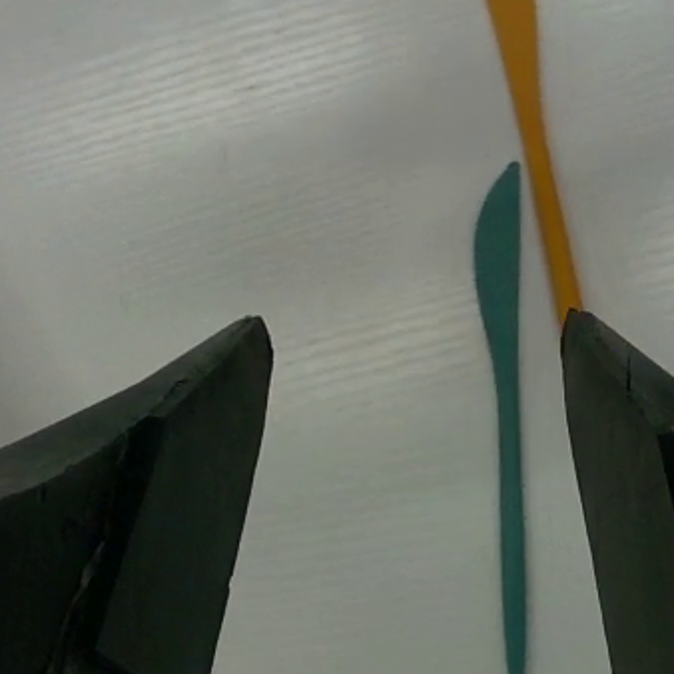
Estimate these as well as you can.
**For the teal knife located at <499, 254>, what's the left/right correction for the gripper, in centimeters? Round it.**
right 2 cm

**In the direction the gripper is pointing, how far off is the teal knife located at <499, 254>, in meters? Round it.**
0.07 m

